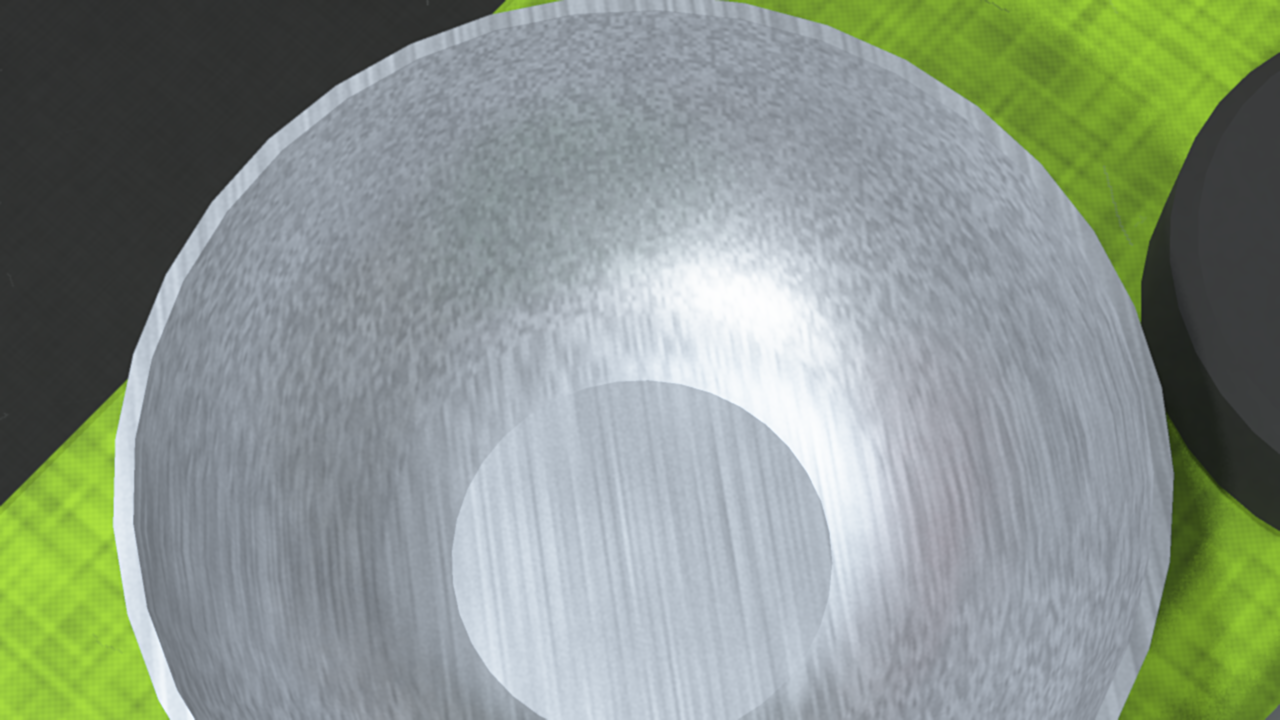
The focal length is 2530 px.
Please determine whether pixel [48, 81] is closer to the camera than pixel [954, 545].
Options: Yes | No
No
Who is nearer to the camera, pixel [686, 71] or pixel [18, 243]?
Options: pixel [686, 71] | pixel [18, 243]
pixel [686, 71]
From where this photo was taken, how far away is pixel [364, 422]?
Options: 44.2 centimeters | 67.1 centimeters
44.2 centimeters
